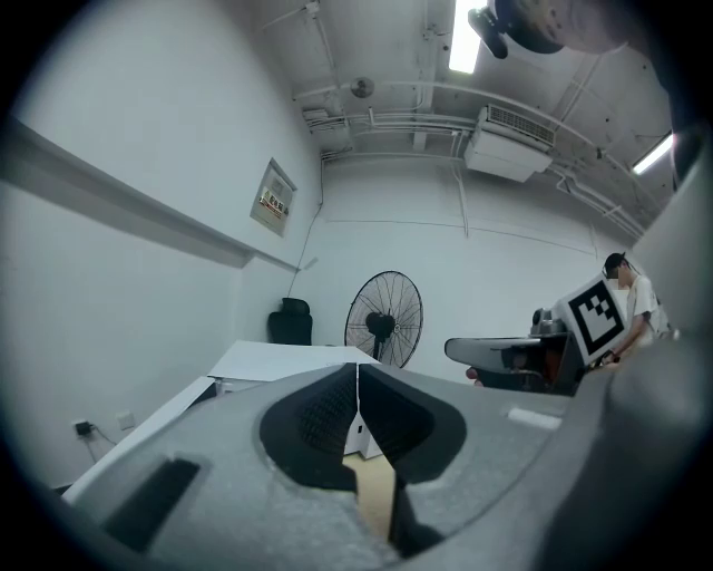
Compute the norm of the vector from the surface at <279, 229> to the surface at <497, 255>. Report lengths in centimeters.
233.6
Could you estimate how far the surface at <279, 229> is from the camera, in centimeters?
139.3
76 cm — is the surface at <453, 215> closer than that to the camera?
no
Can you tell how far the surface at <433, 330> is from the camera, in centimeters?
157.6
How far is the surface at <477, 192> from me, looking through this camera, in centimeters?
175.1
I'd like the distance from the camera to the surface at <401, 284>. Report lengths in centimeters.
122.3
